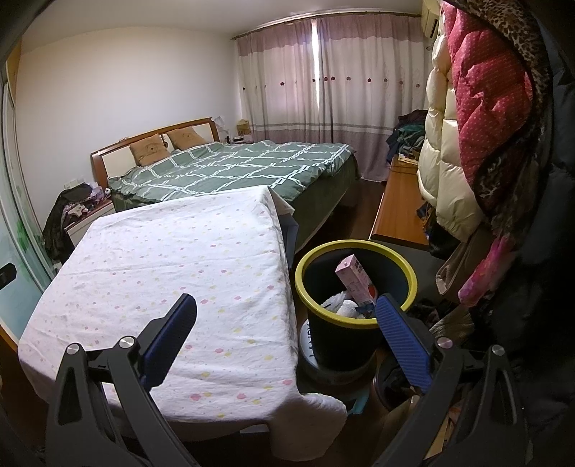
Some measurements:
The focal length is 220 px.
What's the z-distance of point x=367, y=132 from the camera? Approximately 2568 millimeters.
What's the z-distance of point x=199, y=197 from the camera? Approximately 586 millimeters.
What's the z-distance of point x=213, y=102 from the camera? Approximately 2855 millimeters.
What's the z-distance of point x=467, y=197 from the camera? Approximately 273 millimeters.
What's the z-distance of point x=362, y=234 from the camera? Approximately 1839 millimeters.
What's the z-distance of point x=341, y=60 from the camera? Approximately 2202 millimeters.
